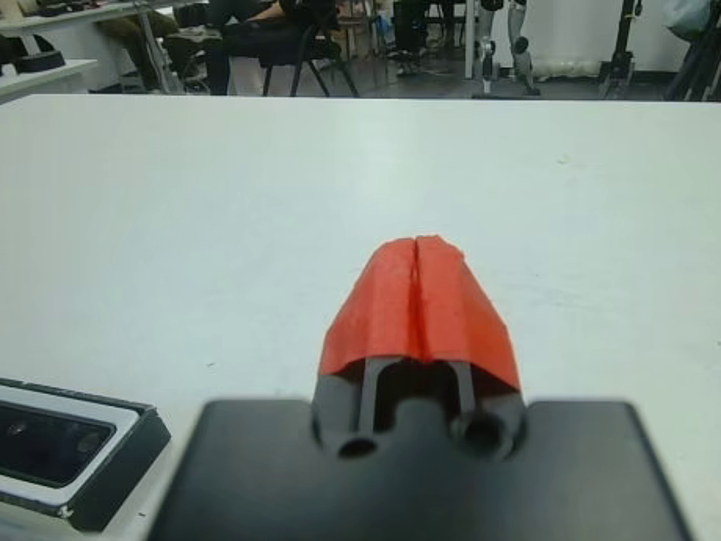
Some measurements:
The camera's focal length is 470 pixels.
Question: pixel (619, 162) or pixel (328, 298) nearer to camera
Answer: Pixel (328, 298)

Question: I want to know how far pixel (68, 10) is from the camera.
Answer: 230.7 centimetres

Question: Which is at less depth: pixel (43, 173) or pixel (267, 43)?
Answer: Pixel (43, 173)

